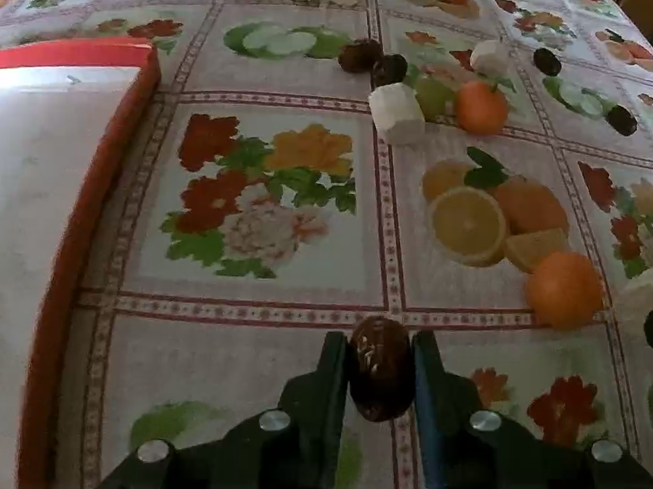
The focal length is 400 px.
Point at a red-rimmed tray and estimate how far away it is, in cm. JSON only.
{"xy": [110, 156], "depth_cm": 14.5}
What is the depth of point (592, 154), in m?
0.255
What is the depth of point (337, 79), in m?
0.229
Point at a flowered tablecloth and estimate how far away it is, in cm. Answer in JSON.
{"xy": [253, 208], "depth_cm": 17.4}
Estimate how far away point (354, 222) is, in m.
0.182
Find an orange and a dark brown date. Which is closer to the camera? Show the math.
Orange: at (564, 290), depth: about 16.3 cm
Dark brown date: at (379, 368), depth: about 10.7 cm
Compare the depths: 10.7 < 16.3
Closer: dark brown date
